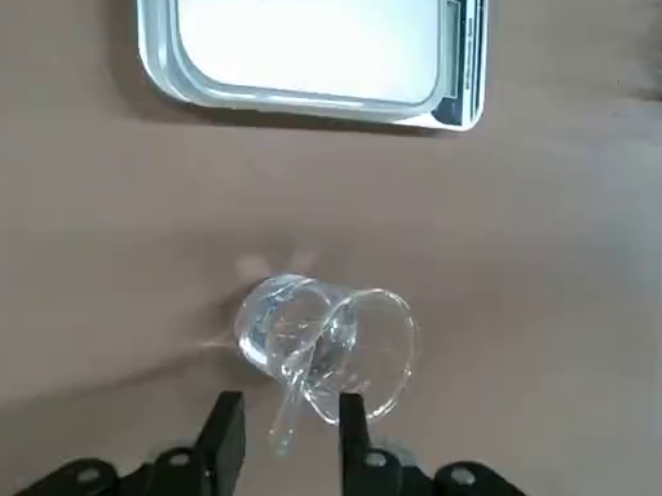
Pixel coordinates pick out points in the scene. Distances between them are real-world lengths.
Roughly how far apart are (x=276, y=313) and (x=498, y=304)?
195 mm

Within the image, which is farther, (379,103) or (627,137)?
(627,137)

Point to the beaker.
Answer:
(326,337)

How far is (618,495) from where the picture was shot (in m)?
0.504

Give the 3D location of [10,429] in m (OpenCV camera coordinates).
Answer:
(-0.128, 0.073, 0.195)

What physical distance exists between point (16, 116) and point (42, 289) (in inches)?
2.67

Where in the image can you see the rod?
[291,397]

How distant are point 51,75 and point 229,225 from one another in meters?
0.096

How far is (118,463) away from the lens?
8.65 inches

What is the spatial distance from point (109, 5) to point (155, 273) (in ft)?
0.370

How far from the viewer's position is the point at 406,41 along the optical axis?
25.0cm

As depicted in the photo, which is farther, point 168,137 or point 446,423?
point 446,423

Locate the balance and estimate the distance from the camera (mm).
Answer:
(307,25), 218 mm

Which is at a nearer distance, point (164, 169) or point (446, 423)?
point (164, 169)

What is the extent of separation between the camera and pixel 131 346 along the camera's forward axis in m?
0.219

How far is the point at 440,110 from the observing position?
11.36 inches

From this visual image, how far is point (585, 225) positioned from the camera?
42.2 cm

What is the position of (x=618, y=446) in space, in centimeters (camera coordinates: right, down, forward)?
(28.4, 19.6, 49.4)

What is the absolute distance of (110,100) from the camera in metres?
0.206

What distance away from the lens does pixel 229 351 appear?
0.809ft
